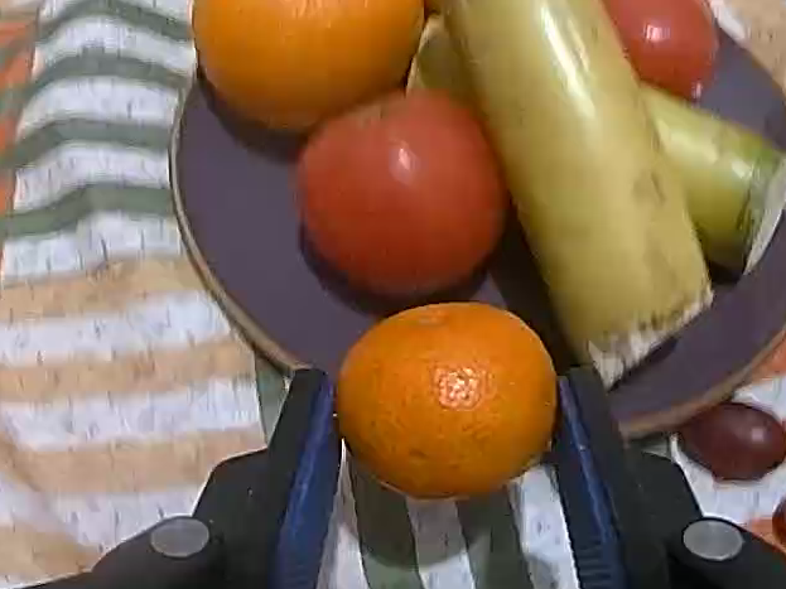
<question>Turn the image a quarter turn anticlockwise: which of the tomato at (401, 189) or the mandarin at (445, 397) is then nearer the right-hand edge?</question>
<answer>the mandarin</answer>
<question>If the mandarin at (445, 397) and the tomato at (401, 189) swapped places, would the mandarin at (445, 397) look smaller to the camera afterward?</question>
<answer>yes</answer>
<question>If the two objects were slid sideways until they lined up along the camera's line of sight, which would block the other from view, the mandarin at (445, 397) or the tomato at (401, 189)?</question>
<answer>the mandarin</answer>
